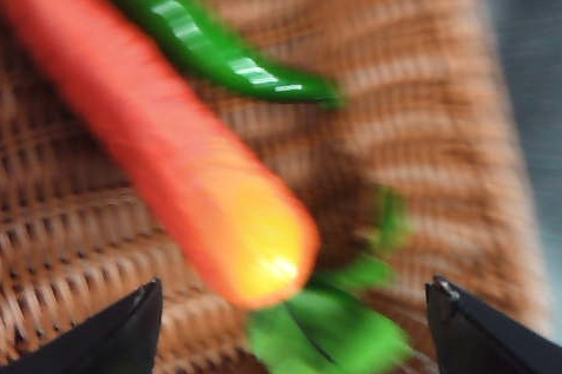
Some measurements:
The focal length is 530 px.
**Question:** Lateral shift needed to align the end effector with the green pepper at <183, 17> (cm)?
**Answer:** The side-to-side move that centers the gripper on the green pepper at <183, 17> is 3.7cm to the left.

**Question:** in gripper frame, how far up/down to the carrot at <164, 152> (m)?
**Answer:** For the arm to point straight at the carrot at <164, 152>, its up/down shift in the gripper frame is 0.025m up.

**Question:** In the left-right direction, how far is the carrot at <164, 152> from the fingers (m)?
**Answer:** The TCP must translate sideways to align with the carrot at <164, 152>, by 0.040m to the left.

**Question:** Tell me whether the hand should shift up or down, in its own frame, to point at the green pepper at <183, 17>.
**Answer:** For pointing at the green pepper at <183, 17>, the required vertical shift in the tool frame is up.

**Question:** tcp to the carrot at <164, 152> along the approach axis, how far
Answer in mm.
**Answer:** In the pointing direction, the distance still to close between the jaws and the carrot at <164, 152> is 39mm.

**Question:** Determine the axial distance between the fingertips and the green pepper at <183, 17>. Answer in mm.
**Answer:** Along the gripper's pointing direction, the green pepper at <183, 17> lies ahead of the fingertips by 68mm.

